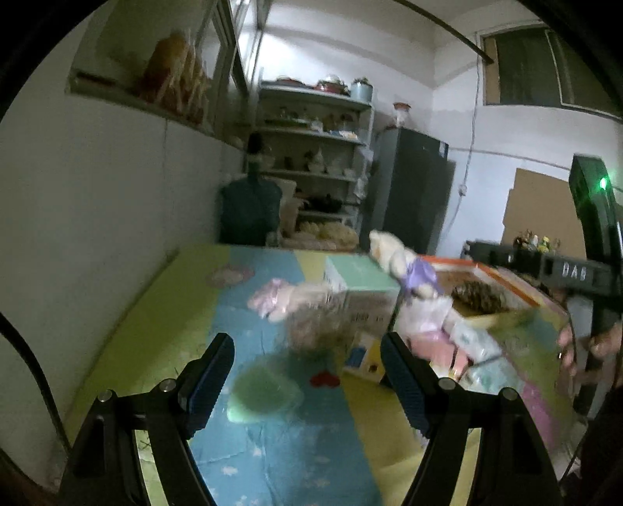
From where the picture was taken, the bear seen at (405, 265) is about 24.4 cm away.
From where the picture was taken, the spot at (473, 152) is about 161.9 cm away.
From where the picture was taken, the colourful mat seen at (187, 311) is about 27.2 cm away.
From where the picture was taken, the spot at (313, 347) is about 21.6 cm away.
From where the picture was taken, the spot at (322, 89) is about 163.2 cm away.
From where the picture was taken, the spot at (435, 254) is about 230.5 cm away.
